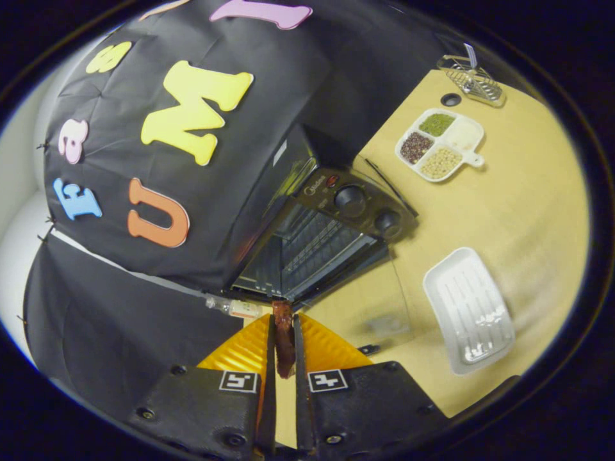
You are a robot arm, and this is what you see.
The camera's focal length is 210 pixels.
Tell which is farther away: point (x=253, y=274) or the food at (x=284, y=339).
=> Point (x=253, y=274) is the more distant one.
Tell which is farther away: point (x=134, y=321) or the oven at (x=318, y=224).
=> Point (x=134, y=321) is the more distant one.
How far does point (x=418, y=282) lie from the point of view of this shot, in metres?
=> Roughly 0.256m from the viewpoint.
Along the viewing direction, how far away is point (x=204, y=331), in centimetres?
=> Roughly 69.1cm from the viewpoint.
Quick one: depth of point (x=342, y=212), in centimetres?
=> Estimated at 23.1cm.
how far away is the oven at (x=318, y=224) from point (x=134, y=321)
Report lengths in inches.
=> I get 34.2in.
